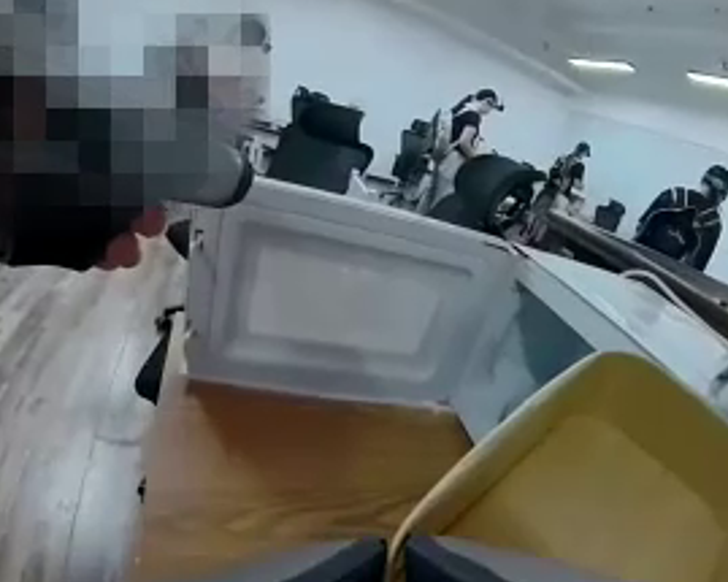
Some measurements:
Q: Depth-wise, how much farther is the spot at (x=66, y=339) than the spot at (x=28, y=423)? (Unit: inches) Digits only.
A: 17
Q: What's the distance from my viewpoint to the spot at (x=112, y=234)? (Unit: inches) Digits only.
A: 7
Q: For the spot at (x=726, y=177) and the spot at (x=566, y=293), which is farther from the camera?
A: spot at (x=726, y=177)
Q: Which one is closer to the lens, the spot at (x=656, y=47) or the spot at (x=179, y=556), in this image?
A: spot at (x=179, y=556)
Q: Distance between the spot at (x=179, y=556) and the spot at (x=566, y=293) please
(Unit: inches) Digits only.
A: 17
